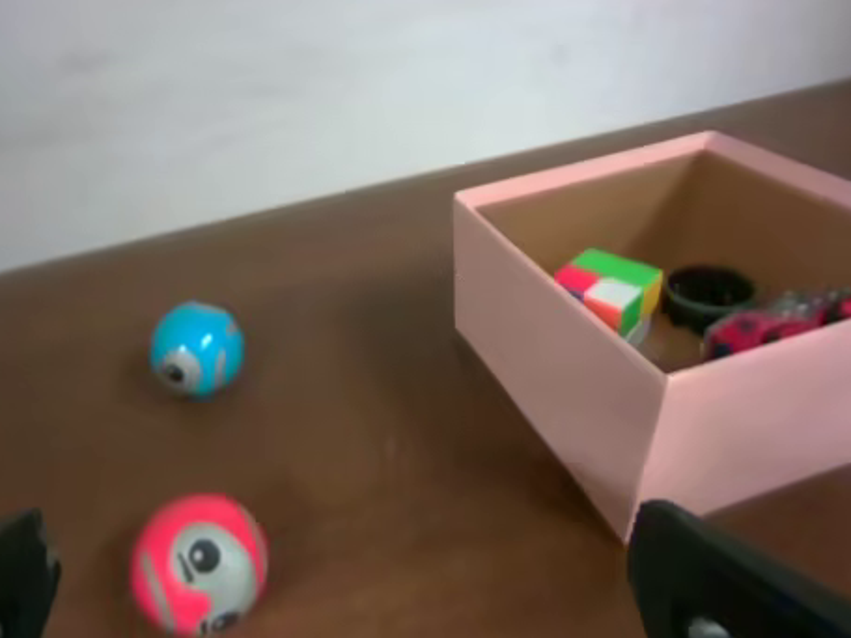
How far does the arm still need to advance before the fingertips are even with the blue ball at 198,346 (cm)?
=> 25.7
How far do I need to slide sideways to line up with the cube at 613,282 (cm)?
=> right: 16.0
Depth of the cube at 613,282 from the viewer (cm)?
=> 36.4
How far apart sideways are the gripper tips and the blue ball at 198,346, and in what direction (cm)?
=> left: 9.2
